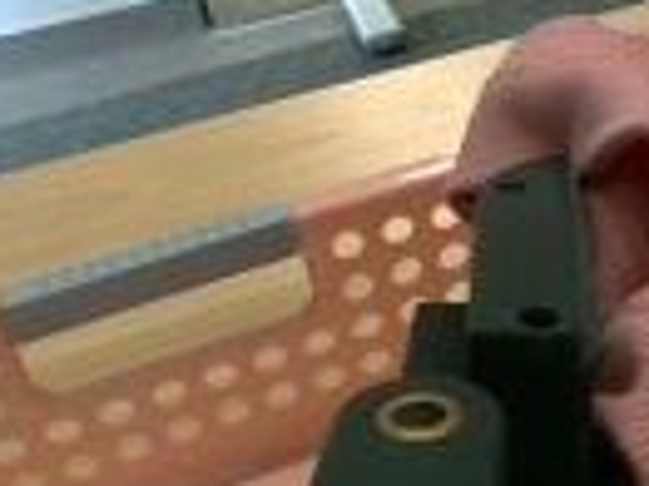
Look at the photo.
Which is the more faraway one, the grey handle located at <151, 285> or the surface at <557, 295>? The grey handle located at <151, 285>, it's more distant.
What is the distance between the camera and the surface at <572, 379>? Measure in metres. It's about 0.076 m away.
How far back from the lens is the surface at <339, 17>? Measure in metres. It's roughly 1.837 m from the lens.
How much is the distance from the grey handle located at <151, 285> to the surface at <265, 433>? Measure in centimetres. Best guess: 6.5 cm.
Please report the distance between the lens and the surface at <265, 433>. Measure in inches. It's roughly 13.4 in from the lens.
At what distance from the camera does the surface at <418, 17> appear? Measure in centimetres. I'd estimate 182.3 cm.
